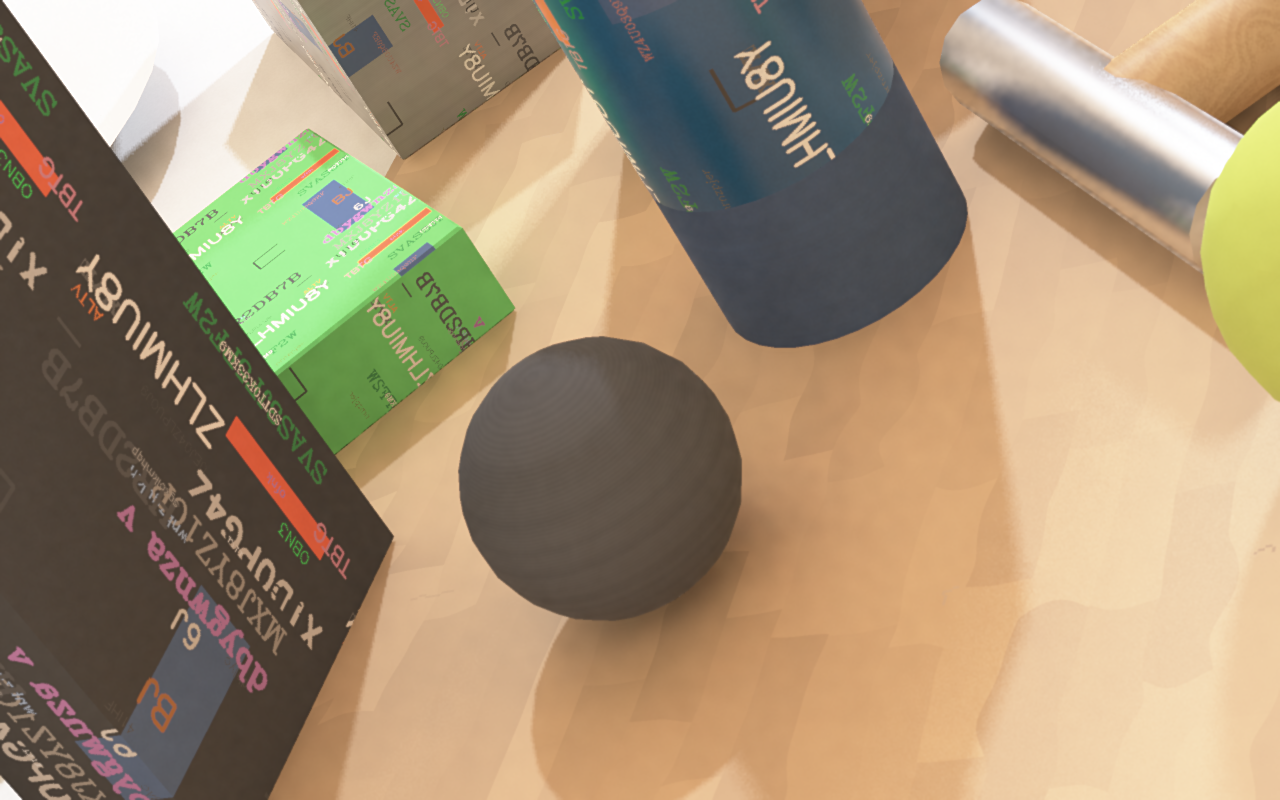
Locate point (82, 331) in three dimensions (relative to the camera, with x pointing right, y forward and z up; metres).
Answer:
(-0.111, 0.578, 0.014)

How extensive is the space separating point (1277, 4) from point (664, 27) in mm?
130

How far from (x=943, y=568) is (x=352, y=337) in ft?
0.61

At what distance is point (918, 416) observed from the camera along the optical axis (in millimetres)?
596

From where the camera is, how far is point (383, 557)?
650mm

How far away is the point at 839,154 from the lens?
60.8 cm

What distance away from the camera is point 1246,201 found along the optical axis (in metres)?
0.50

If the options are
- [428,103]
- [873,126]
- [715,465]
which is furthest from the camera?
[428,103]

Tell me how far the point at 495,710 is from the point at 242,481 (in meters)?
0.07

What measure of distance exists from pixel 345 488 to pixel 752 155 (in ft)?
0.39

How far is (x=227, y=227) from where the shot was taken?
750mm

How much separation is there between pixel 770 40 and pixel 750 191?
34 millimetres

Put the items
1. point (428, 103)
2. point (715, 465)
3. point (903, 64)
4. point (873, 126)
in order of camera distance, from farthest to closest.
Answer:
point (428, 103) > point (903, 64) > point (873, 126) > point (715, 465)

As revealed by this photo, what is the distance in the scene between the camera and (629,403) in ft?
1.83

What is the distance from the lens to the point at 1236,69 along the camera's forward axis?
60.5 centimetres

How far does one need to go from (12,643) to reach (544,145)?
0.825 ft

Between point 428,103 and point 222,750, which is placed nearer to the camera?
point 222,750

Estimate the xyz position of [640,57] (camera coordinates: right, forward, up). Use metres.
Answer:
(0.000, 0.591, 0.069)

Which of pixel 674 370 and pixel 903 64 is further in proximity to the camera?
pixel 903 64

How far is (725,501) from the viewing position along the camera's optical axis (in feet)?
1.86

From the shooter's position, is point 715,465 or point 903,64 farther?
point 903,64

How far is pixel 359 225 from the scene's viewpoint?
0.71m

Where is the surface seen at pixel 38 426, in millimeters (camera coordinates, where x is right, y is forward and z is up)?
(-116, 563, -5)
